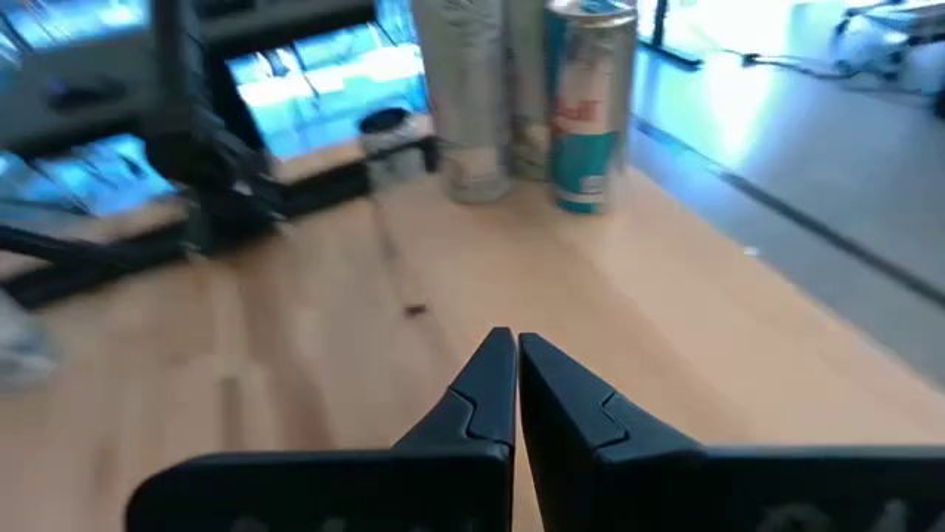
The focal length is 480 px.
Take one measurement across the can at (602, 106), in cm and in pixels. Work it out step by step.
Actual span ≈ 4.6 cm
Endpoints: (554, 106), (629, 106)
Span in pixels = 629 − 554 = 75 px
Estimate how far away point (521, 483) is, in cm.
21.3
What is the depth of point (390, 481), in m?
0.034
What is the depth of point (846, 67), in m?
2.572
